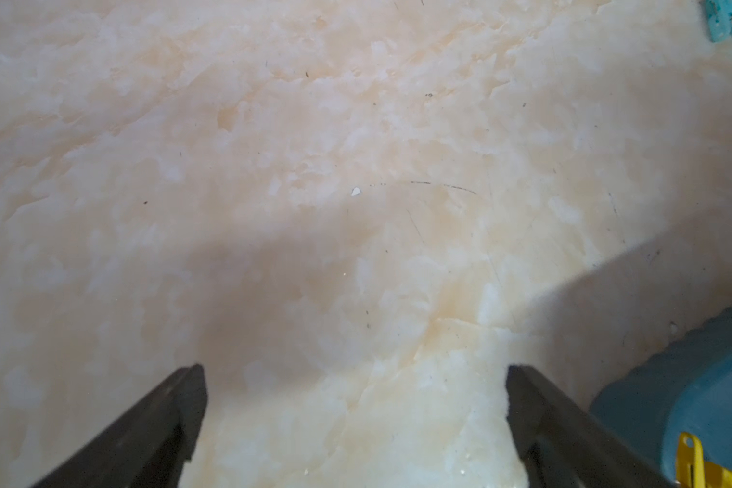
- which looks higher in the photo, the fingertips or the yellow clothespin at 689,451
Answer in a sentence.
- In the photo, the fingertips appear higher than the yellow clothespin at 689,451.
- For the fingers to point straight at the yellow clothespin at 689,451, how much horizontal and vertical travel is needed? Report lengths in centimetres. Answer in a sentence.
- I'd say 17.3 centimeters right and 9.4 centimeters down.
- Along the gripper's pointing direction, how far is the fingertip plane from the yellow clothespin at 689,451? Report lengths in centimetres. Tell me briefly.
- Still 3.1 centimeters.
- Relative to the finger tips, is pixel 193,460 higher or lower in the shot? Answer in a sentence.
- Pixel 193,460 is lower in the shot.
